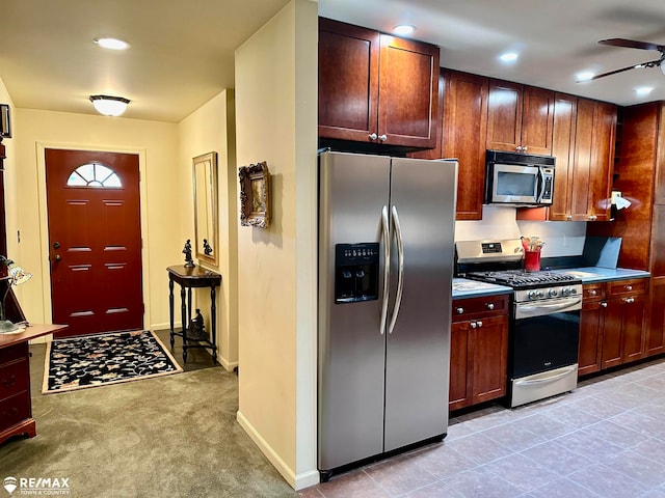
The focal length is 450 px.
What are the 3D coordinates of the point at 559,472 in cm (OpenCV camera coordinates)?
(129, 127, 256)

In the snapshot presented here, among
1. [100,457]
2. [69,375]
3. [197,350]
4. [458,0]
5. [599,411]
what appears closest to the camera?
[458,0]

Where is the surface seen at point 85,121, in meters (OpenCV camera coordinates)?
(-2.72, -1.40, 4.98)

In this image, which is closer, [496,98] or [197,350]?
[496,98]

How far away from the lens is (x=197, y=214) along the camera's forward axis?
15.7ft

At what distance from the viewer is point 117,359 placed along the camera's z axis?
4363mm

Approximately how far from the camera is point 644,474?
255 cm

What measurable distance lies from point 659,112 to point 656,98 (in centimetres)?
18

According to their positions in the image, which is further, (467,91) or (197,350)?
(197,350)

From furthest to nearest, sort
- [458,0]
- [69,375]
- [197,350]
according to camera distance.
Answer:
1. [197,350]
2. [69,375]
3. [458,0]

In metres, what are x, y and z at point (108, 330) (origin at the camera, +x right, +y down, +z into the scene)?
(-2.61, 0.95, 5.28)

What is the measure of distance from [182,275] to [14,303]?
57.6 inches

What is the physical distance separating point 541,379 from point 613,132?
2588mm

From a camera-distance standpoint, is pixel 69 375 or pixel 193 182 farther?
pixel 193 182

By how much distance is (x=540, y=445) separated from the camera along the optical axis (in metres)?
2.85

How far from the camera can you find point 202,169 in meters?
4.54

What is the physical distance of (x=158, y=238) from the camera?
545 cm

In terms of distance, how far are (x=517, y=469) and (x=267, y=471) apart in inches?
56.2

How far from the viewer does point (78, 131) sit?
495cm

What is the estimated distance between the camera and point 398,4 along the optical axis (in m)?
2.27

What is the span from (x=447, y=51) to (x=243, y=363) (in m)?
2.48

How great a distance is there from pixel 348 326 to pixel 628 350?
322 centimetres

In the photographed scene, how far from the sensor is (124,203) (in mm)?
5238
